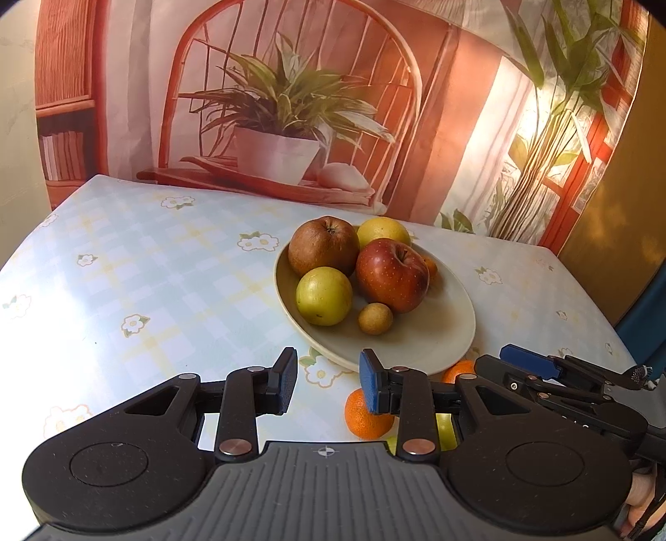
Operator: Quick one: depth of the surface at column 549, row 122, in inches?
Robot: 16.7
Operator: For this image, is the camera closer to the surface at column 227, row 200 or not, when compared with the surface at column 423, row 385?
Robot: nope
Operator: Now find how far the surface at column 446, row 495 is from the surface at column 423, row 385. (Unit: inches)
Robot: 1.9
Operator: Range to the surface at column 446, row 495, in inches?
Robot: 1.7
